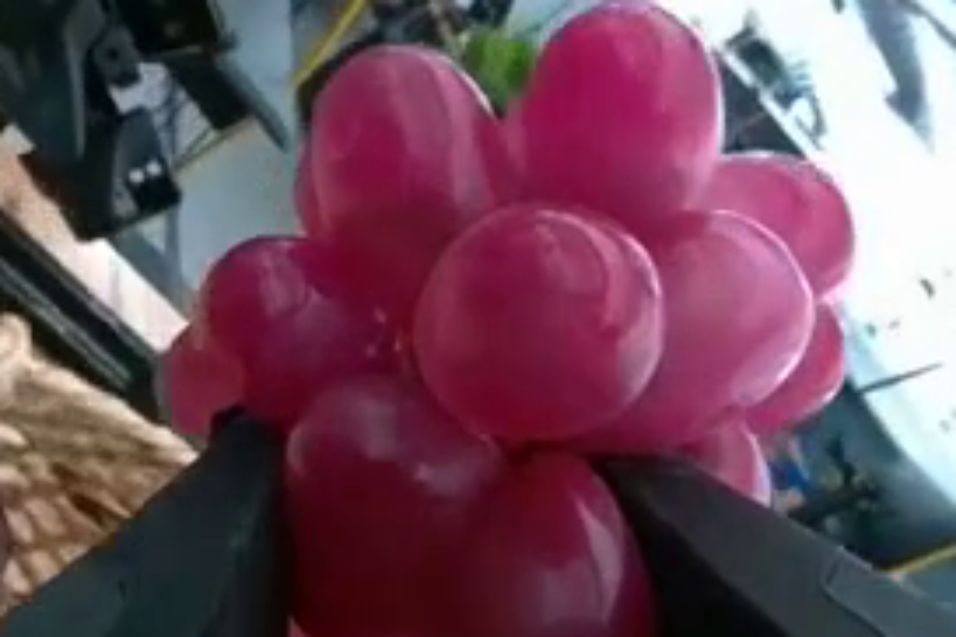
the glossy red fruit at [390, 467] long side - 2 cm
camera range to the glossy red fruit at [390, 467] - 9 cm
